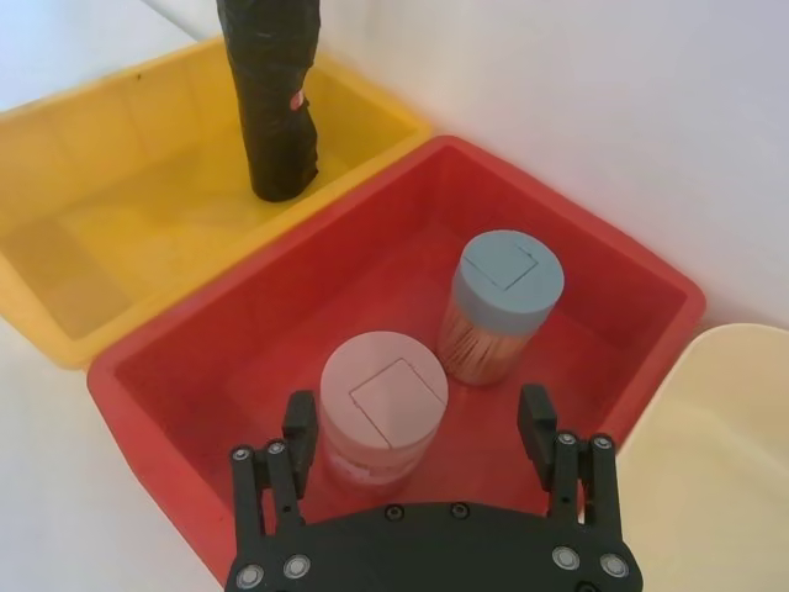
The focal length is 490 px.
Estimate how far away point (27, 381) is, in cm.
26.0
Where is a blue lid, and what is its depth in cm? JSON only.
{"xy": [508, 286], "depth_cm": 22.1}
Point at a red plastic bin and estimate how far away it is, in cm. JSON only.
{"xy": [195, 385], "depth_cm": 24.4}
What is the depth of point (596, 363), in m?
0.30
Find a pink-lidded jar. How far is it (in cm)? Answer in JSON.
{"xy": [385, 389], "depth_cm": 18.5}
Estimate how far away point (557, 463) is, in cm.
14.1
